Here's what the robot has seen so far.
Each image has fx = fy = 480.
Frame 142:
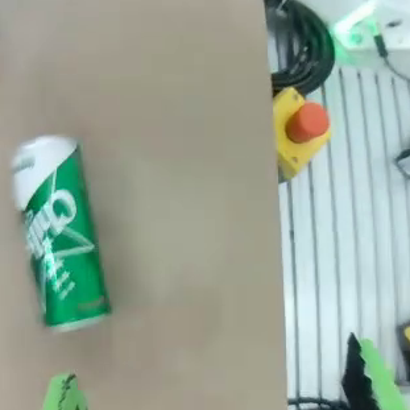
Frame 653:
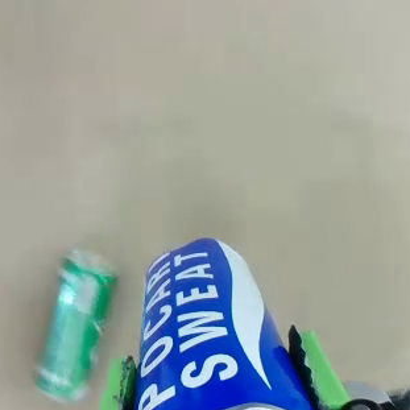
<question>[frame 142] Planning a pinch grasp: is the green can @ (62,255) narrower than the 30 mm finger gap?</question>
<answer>No</answer>
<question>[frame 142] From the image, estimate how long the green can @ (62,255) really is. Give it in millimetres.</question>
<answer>~135 mm</answer>
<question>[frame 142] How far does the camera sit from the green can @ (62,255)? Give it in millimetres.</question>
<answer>~318 mm</answer>
